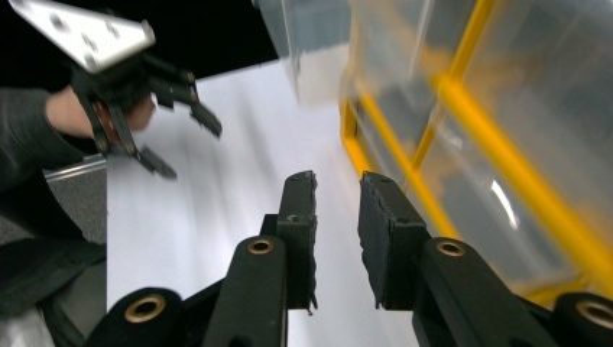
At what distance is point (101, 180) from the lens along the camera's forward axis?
1.179 m

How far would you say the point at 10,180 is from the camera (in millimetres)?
369

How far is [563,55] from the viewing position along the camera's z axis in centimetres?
12.7

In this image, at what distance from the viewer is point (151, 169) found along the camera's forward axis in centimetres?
29.9

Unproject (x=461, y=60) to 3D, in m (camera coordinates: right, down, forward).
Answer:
(0.088, -0.064, 0.177)

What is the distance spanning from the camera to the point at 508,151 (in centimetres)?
16.1

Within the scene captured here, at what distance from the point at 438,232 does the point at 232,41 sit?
1119mm

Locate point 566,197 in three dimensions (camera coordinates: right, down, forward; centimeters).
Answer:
(11.8, 1.1, 14.1)

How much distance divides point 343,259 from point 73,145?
0.342m

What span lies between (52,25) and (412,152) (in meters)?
0.302

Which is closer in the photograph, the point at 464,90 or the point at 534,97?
the point at 534,97

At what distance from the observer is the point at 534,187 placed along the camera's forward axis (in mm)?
150

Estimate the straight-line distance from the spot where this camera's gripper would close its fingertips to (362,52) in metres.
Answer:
0.098

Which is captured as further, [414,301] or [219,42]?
[219,42]

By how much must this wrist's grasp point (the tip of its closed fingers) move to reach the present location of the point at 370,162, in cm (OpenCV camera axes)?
(6.8, -2.0, 26.6)

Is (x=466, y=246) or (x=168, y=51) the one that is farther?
(x=168, y=51)

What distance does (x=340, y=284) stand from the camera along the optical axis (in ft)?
1.105

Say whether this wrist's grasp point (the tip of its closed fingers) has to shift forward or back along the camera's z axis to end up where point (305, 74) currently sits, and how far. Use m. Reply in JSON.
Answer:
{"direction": "forward", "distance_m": 0.059}

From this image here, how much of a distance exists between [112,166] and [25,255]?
0.651 ft

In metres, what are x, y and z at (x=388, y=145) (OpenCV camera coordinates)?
(0.076, -0.026, 0.293)

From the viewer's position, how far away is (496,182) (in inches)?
6.66

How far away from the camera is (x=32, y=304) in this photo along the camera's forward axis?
388 mm

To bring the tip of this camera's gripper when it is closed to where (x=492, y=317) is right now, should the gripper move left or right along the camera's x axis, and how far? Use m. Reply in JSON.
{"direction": "right", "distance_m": 0.022}

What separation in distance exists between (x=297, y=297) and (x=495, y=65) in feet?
0.505

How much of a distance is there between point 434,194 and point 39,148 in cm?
42.2

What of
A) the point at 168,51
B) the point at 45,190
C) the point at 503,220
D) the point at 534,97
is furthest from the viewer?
the point at 168,51

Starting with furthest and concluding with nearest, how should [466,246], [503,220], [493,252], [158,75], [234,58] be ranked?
[234,58], [158,75], [493,252], [503,220], [466,246]
